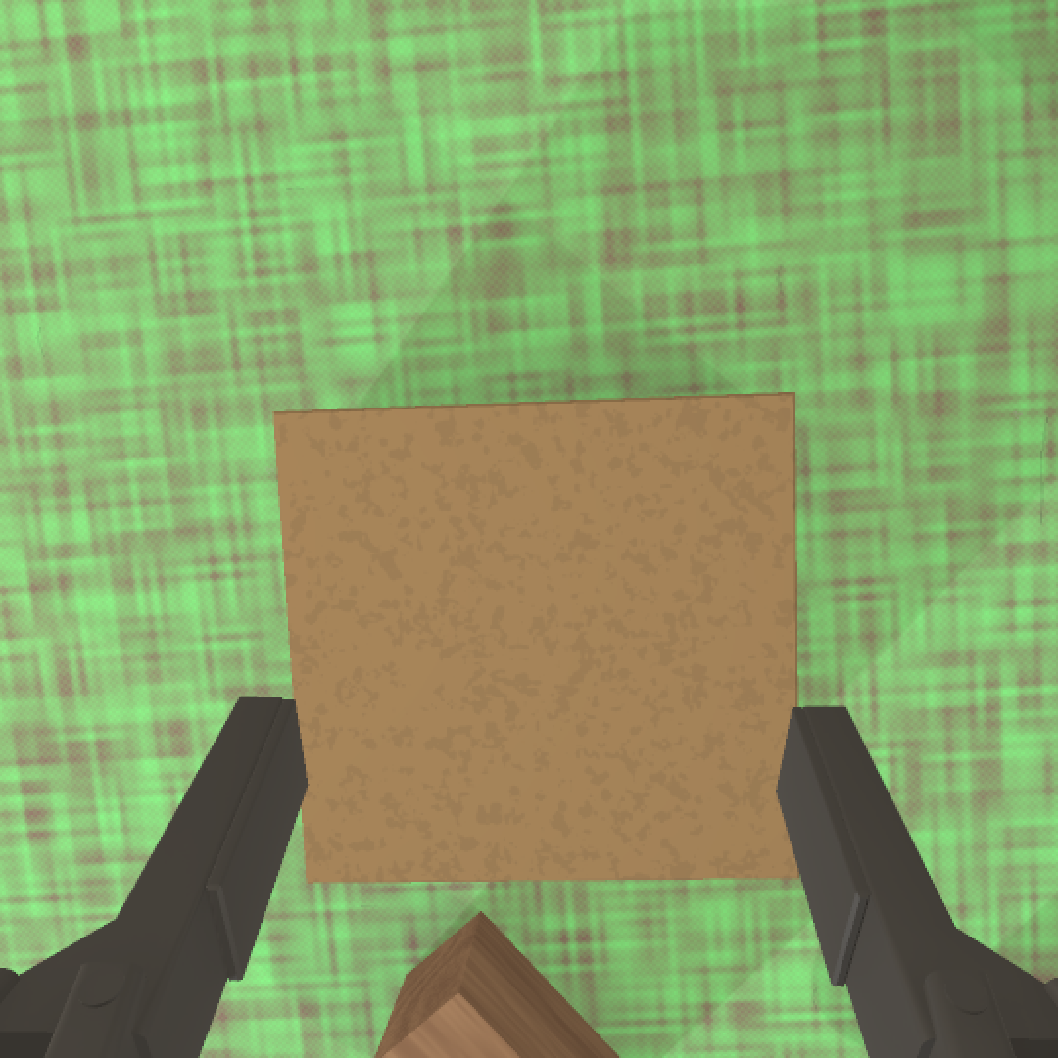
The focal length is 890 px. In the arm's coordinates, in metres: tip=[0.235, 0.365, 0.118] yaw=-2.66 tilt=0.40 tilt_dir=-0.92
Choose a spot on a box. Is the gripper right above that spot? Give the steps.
Box: pixel (543, 637)
Spot straight below the gripper: (570, 628)
Offset right in the image: about -0.007 m
Offset up in the image: about -0.003 m
Image right, in the arm's axes = (cos(yaw), sin(yaw)) = (cos(-2.66), sin(-2.66)) = (-0.886, -0.463)
Image up, in the arm's axes = (-sin(yaw), cos(yaw)) = (0.463, -0.886)
Move = offset right * image right + offset up * image up = -0.007 * (-0.886, -0.463) + (-0.003) * (0.463, -0.886) = (0.005, 0.006) m
Goal = tip + move = (0.235, 0.365) + (0.005, 0.006) = (0.240, 0.371) m
Length of the move = sqrt(0.005^2 + 0.006^2) = 0.008 m
Lined up (within 0.02 m)? 0.008 < 0.02, so yes
